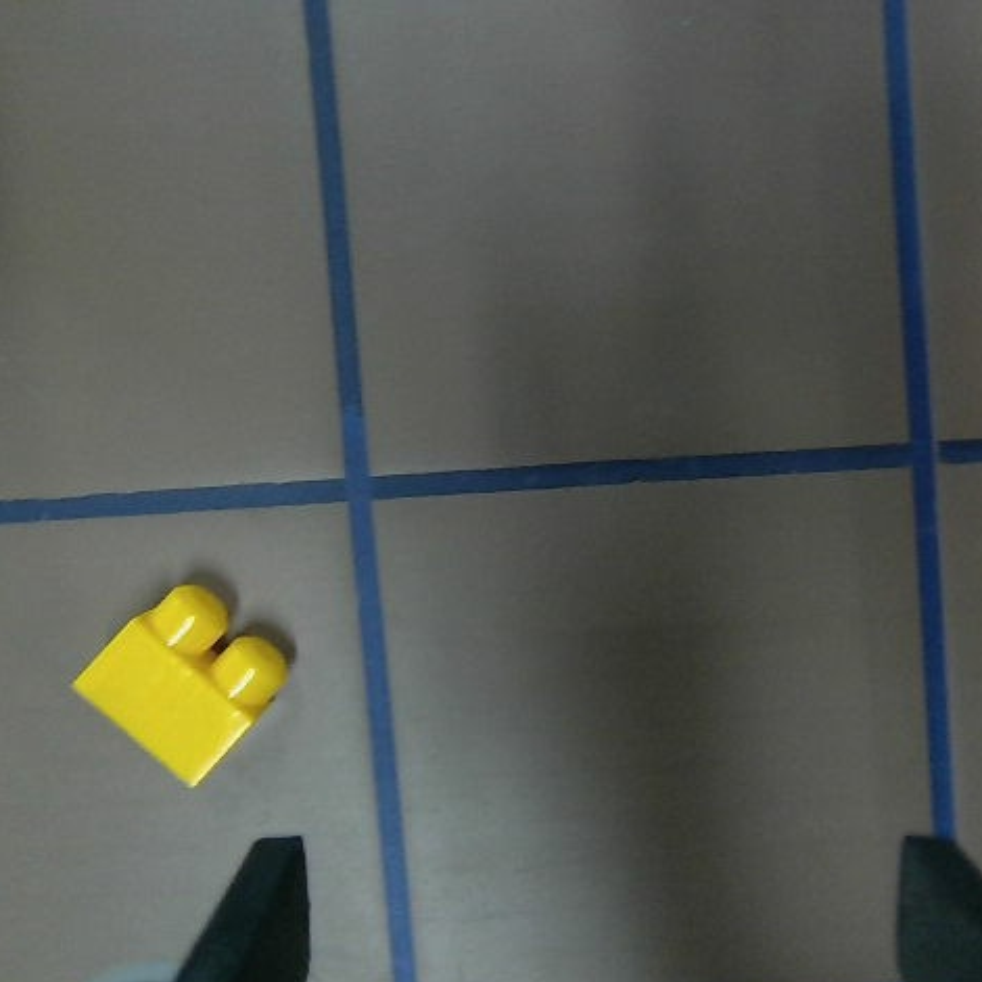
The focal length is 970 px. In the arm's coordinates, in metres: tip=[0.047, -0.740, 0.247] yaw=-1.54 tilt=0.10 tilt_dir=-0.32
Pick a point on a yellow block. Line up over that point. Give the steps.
Yellow block: pixel (182, 698)
Going straight down, the gripper lands at: (547, 631)
Offset right in the picture ≈ -0.145 m
Offset up in the picture ≈ -0.019 m
Picture right, in the arm's axes = (cos(yaw), sin(yaw)) = (cos(-1.54), sin(-1.54)) = (0.031, -1.000)
Picture up, in the arm's axes = (-sin(yaw), cos(yaw)) = (1.000, 0.031)
Move = offset right · picture right + offset up · picture up = -0.145 · (0.031, -1.000) + (-0.019) · (1.000, 0.031) = (-0.023, 0.144) m
New position = tip + move = (0.047, -0.740) + (-0.023, 0.144) = (0.024, -0.596) m
Distance to move = √((-0.023)² + 0.144²) = 0.146 m
Lined up already (within 0.02 m)? 0.146 ≥ 0.02, so no
